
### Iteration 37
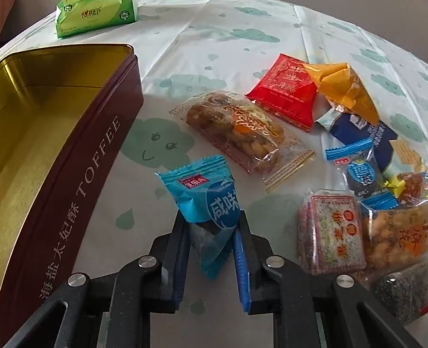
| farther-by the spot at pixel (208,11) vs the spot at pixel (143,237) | 199 mm. |

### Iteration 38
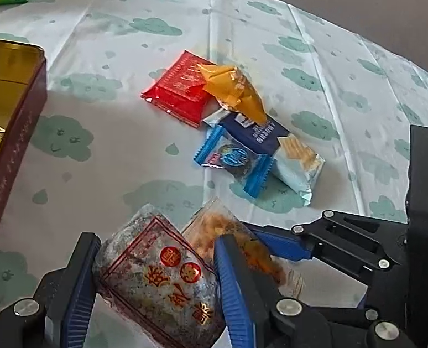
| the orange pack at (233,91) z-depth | 317 mm. |

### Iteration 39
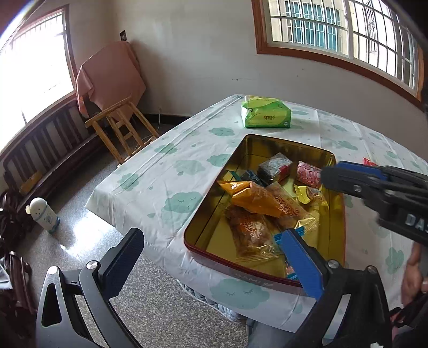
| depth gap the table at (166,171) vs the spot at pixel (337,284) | 280 mm. |
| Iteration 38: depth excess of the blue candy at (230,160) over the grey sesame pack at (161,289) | 183 mm. |
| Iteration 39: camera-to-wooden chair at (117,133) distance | 884 mm. |
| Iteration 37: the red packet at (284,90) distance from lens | 193 mm. |
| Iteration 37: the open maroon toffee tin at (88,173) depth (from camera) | 123 mm. |
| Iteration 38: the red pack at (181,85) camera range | 335 mm. |
